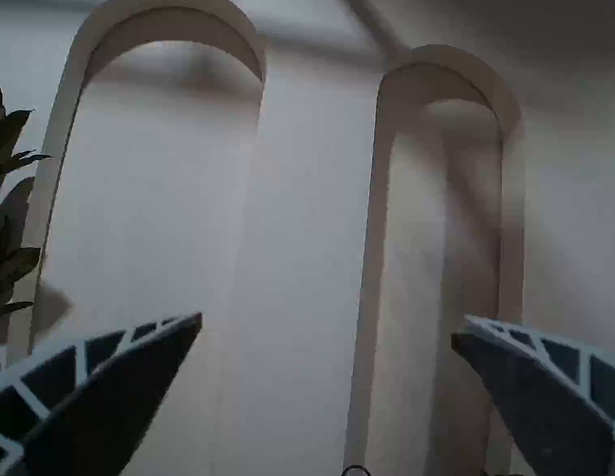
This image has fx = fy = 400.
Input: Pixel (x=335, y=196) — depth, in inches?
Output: 63.4 in
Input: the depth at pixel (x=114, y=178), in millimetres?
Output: 1638 mm
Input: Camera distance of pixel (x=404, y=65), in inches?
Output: 76.6 in
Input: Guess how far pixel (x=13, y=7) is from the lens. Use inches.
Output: 55.8 in
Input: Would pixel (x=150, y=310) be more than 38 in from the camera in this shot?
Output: yes
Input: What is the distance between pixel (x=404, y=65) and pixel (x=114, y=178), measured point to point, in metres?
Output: 1.497 m
